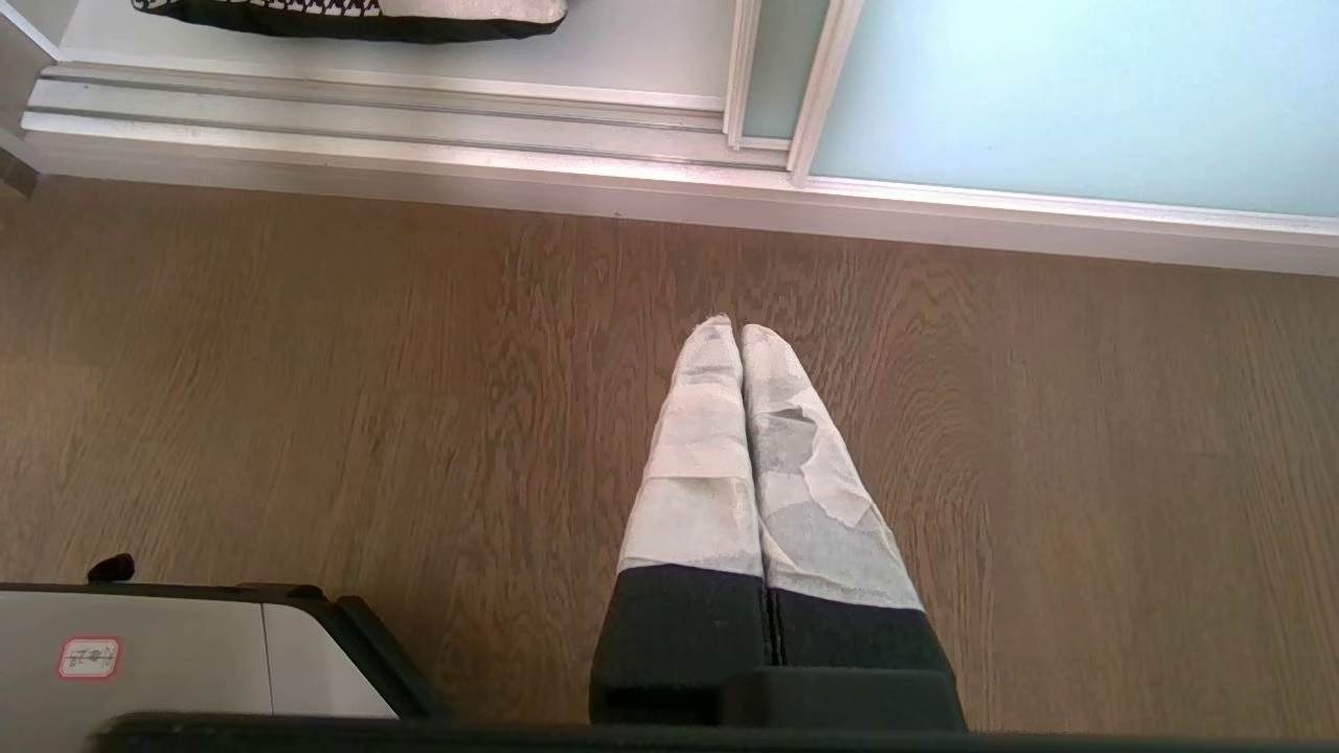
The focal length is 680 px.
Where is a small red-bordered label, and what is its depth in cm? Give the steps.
Location: (87, 657)
Edge pixels: (59, 658), (119, 658)
Span in the image = 119 - 59 = 60 px
Actual span ≈ 3.5 cm
Depth = focal length · actual span / span in the image = 680 · 3.5 / 60 = 39.7 cm
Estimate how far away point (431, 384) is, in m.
0.69
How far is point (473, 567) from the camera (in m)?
0.64
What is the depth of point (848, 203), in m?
0.70
